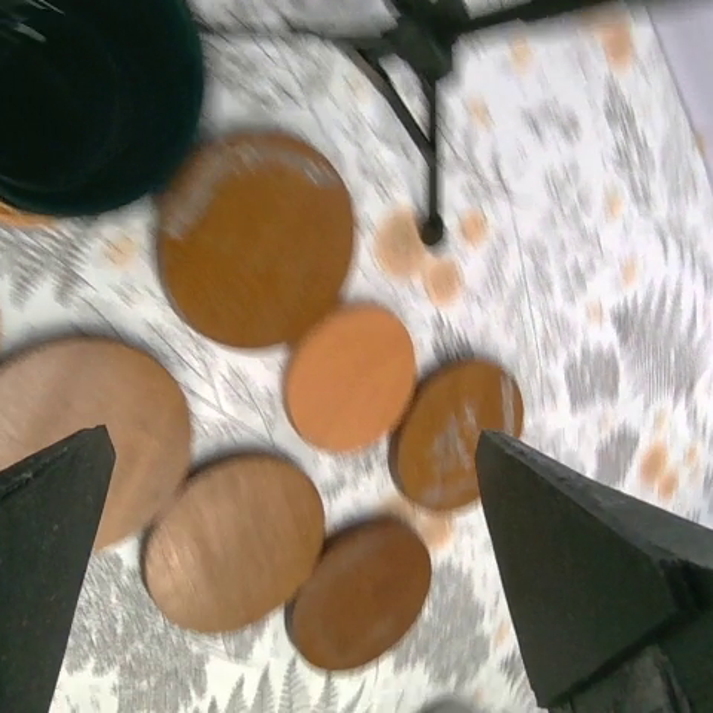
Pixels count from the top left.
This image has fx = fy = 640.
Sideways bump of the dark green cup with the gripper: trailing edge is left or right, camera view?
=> right
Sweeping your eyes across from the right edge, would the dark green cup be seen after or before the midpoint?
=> after
